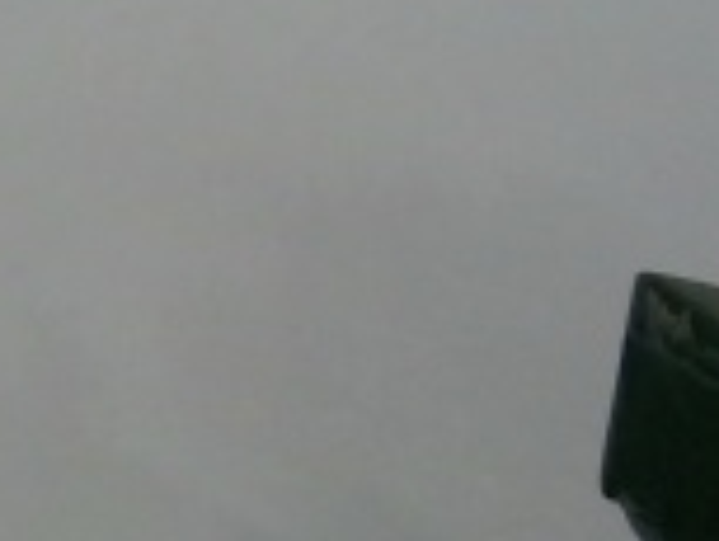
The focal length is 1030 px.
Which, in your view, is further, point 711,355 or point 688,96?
point 688,96

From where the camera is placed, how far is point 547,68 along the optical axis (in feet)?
0.716

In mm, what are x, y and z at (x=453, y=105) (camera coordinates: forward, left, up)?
(211, -17, 32)

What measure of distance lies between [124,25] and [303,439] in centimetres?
11.4

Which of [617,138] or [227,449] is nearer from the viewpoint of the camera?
[227,449]

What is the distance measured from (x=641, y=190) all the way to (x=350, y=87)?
0.059m

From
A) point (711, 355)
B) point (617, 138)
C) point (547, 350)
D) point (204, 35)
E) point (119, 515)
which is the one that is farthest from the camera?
point (204, 35)

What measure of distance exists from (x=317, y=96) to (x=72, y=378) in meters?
0.080

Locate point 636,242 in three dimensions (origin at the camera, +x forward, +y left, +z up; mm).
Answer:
(190, -45, 5)

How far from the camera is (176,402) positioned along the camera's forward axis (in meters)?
0.167

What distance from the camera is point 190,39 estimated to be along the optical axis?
22.5cm

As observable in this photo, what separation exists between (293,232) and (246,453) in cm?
4.6

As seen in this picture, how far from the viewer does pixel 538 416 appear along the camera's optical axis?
0.167 meters

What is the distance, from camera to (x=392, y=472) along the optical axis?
6.31 inches

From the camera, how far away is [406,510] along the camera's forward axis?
0.157 metres

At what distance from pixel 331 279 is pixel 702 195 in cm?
6.6

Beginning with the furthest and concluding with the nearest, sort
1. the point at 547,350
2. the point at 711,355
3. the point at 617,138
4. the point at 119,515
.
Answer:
1. the point at 617,138
2. the point at 547,350
3. the point at 119,515
4. the point at 711,355

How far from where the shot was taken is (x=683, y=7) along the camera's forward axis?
22.9 cm

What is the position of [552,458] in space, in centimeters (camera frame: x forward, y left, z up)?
(16.3, -2.7, -2.8)

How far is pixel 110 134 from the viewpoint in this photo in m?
0.207

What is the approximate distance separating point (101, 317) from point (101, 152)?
42 millimetres

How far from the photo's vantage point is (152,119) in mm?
209

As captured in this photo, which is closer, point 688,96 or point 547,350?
point 547,350
